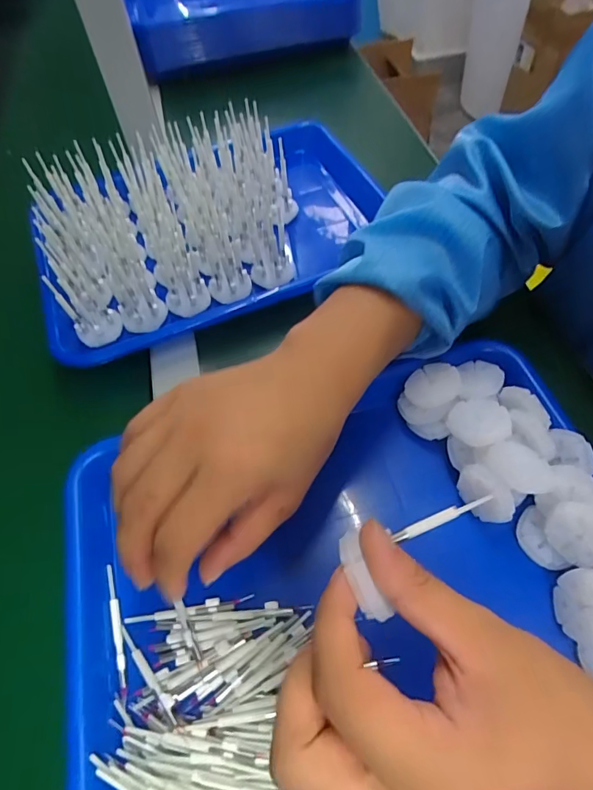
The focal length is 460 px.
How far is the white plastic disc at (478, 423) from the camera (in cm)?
30.2
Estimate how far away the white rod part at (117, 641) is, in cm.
27.1
